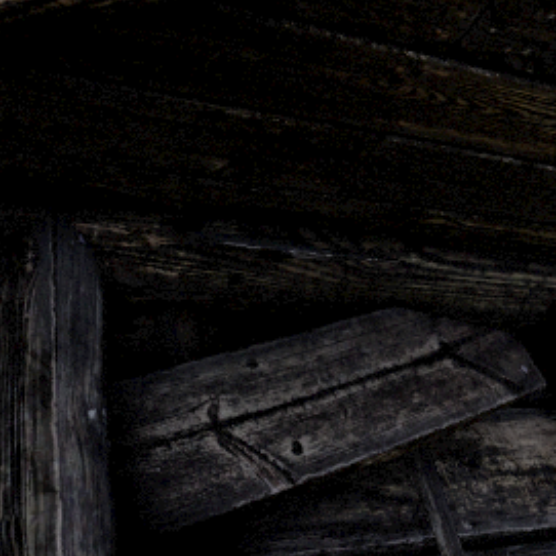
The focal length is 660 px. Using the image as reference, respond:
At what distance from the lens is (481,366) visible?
2.32m

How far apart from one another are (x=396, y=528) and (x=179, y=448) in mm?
745

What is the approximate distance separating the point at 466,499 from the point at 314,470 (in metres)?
0.66

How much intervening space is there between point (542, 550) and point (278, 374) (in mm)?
1071

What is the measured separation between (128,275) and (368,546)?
1049 millimetres

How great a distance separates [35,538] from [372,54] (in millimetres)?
1391

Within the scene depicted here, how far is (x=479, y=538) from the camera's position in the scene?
91.8 inches

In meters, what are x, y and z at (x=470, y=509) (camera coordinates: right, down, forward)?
(0.59, 0.71, 2.37)

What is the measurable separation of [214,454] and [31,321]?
0.62m

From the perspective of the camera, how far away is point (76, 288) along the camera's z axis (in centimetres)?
182

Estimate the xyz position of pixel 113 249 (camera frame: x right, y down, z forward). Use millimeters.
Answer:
(-507, -95, 1964)

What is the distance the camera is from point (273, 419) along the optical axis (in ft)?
6.59

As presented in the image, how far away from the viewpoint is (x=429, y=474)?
2.34 m

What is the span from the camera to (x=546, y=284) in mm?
2875

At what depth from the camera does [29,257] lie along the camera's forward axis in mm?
1782

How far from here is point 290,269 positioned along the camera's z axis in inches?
89.2

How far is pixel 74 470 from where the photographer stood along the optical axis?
5.27ft

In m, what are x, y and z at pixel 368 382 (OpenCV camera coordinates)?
(0.26, 0.30, 2.16)
